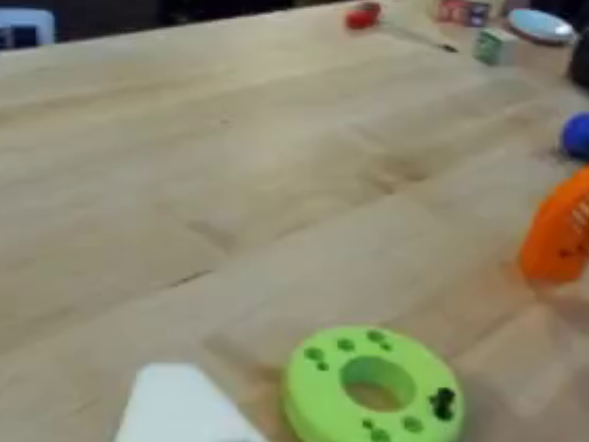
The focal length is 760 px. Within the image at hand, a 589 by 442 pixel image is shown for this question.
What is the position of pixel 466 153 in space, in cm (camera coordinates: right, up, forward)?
(14.6, 5.6, 64.7)

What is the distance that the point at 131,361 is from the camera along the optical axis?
15.04 inches

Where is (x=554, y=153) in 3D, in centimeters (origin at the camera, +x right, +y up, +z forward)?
(23.3, 6.0, 67.9)

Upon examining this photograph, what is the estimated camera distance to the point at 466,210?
0.568 m

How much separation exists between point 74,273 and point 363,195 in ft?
0.725

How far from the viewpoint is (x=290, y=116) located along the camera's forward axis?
2.128 ft

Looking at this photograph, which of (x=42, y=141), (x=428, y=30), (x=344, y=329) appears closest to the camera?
(x=344, y=329)

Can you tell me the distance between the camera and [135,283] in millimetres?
433

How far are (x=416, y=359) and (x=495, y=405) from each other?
53 millimetres

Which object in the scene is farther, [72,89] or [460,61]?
[460,61]

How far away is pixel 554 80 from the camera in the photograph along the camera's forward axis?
0.834 m

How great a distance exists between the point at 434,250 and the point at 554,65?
45.6 centimetres

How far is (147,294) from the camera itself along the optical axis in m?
0.428

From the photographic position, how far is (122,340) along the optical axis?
394 mm

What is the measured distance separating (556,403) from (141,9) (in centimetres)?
311.1

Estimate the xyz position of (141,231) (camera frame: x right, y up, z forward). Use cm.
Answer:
(-9.4, -0.7, 47.7)

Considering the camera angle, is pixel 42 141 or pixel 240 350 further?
pixel 42 141

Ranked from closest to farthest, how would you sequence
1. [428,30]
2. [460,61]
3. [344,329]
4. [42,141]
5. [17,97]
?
[344,329] → [42,141] → [17,97] → [460,61] → [428,30]

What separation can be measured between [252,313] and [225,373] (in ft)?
0.169

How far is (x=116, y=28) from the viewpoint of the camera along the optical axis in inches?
119.61

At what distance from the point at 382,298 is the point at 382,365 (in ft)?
0.256

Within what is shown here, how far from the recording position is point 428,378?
0.377 m

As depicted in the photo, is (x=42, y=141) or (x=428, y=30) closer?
(x=42, y=141)
